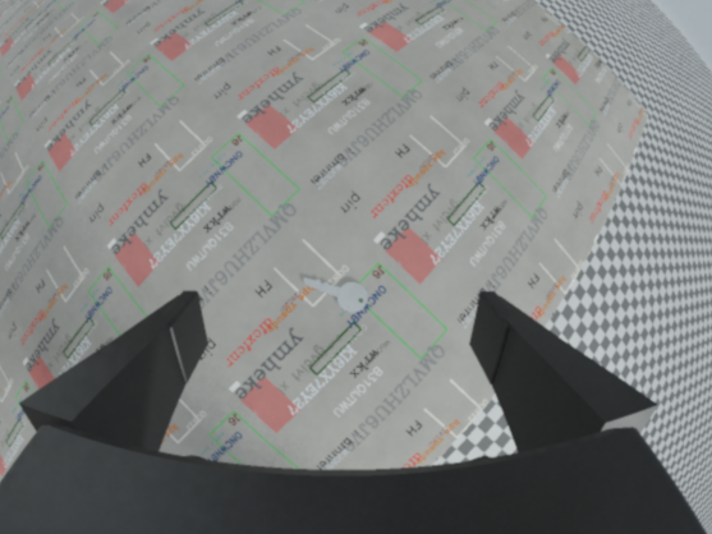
camera proximity the surface at <611, 192> vs the surface at <180, 230> = the surface at <180, 230>
depth reading for the key at <343, 294> = 286 mm
the surface at <180, 230> / the surface at <559, 79> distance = 478 mm
range to the surface at <616, 360> = 1306 mm
